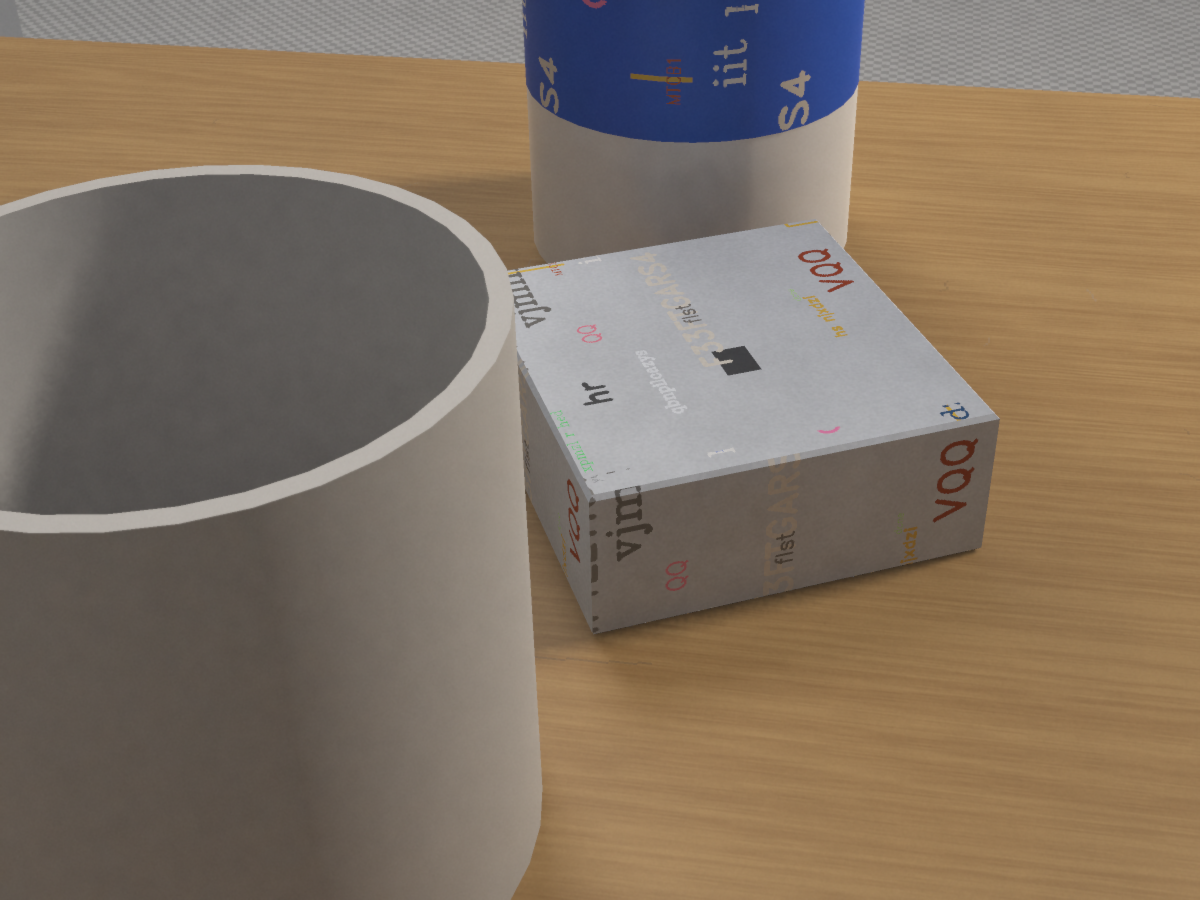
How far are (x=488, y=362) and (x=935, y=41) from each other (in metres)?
2.242

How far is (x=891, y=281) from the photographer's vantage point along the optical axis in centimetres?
37.7

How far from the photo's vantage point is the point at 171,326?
244 millimetres

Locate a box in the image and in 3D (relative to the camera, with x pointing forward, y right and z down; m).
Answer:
(737, 424), at (0.278, 0.023, -0.004)

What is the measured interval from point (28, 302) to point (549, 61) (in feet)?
0.505

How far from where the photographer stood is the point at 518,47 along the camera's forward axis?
2319 millimetres

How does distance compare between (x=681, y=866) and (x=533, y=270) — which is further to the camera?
(x=533, y=270)

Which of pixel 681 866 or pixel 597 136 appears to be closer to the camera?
pixel 681 866

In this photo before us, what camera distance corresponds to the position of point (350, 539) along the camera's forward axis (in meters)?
0.177

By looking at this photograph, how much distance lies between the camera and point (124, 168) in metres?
0.434

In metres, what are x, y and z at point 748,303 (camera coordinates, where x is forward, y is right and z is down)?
(0.312, 0.028, -0.028)

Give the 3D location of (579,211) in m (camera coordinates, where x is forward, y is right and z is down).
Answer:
(0.367, -0.005, -0.053)

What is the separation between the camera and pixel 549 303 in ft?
1.027

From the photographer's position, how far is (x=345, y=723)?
0.622ft

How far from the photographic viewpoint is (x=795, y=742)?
258 millimetres

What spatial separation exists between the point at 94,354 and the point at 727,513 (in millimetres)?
103

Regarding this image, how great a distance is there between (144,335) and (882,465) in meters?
0.122

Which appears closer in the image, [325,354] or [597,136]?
[325,354]
